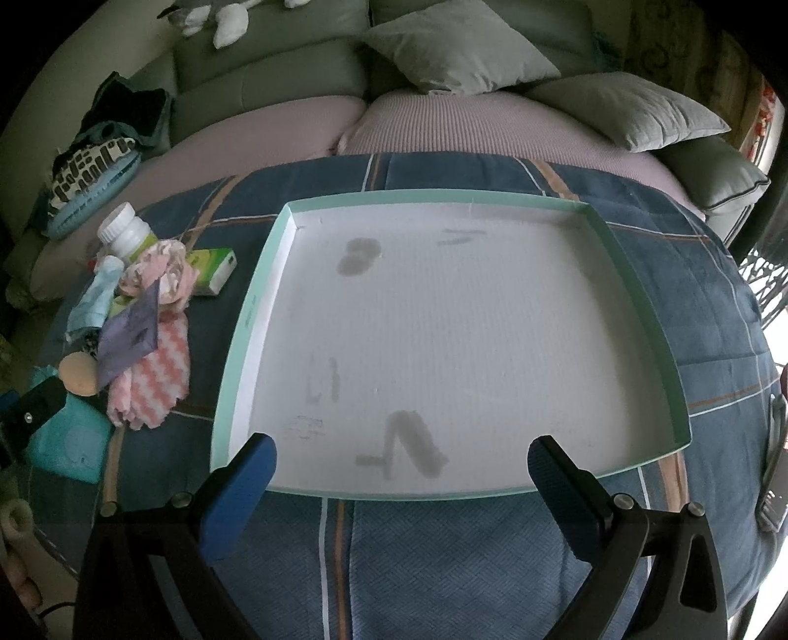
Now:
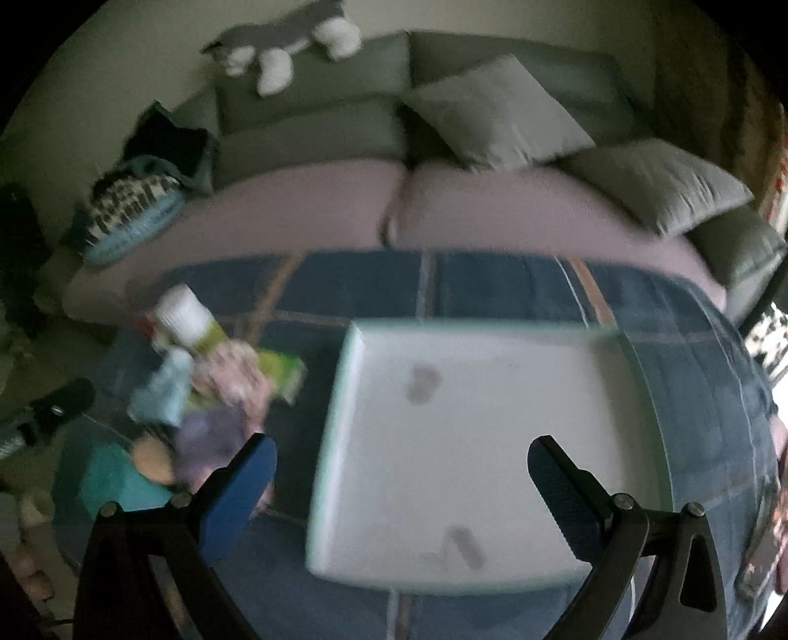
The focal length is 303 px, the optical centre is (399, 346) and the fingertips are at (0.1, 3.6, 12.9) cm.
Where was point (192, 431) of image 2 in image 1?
[112, 329]
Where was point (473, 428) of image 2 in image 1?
[419, 298]
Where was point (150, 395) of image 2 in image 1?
[81, 307]
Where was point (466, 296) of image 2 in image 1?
[413, 182]
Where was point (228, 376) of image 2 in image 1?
[153, 269]
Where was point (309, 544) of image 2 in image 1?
[217, 441]
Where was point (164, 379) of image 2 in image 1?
[94, 287]
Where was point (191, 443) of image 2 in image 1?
[110, 341]
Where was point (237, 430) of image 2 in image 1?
[149, 313]
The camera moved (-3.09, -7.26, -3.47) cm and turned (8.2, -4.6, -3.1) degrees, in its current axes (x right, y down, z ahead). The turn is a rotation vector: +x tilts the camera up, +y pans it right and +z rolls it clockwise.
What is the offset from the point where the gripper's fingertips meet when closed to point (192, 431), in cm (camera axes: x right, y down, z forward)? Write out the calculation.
Match in image 1: (112, 329)
Lens distortion: too large to triangulate
Depth ≈ 20.6 cm
Right of the camera ≈ -17.5 cm
Down from the camera ≈ 7.2 cm
Offset = (right, down, depth) − fingertips = (-17.5, 7.2, 20.6) − (0.1, 3.6, 12.9) = (-17.6, 3.6, 7.7) cm
Would the fingertips close on that exact spot? no
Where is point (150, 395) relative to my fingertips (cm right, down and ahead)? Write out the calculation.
Match in image 1: (81, 307)
Lens distortion: too large to triangulate
Depth ≈ 21.4 cm
Right of the camera ≈ -23.7 cm
Down from the camera ≈ 4.6 cm
Offset = (right, down, depth) − fingertips = (-23.7, 4.6, 21.4) − (0.1, 3.6, 12.9) = (-23.8, 1.0, 8.5) cm
Would the fingertips close on that exact spot? no
